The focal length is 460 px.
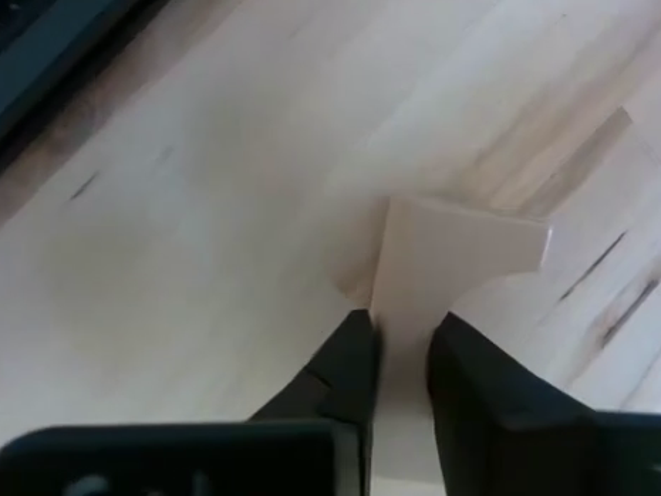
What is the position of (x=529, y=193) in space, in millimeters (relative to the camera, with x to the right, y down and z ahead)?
(53, -15, 121)

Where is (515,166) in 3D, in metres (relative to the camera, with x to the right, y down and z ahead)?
(0.049, -0.021, 0.119)

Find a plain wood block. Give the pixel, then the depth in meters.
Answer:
(438,262), 0.105 meters

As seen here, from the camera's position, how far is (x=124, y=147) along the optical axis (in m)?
0.104

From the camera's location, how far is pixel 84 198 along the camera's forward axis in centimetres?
10.5

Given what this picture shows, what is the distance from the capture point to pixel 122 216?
0.107 meters

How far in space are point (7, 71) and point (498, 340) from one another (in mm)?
129

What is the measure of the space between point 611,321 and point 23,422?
0.160 meters

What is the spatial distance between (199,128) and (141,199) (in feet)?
0.069

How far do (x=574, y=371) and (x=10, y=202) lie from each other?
0.503ft

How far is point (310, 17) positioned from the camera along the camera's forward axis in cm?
10.5

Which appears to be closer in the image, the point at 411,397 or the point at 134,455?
the point at 134,455

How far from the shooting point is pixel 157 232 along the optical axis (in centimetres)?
10.9

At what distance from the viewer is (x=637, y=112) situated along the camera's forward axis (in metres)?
0.122

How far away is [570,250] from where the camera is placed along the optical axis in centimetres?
12.6

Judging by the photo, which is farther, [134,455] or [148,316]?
[148,316]

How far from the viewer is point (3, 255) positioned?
0.343 ft
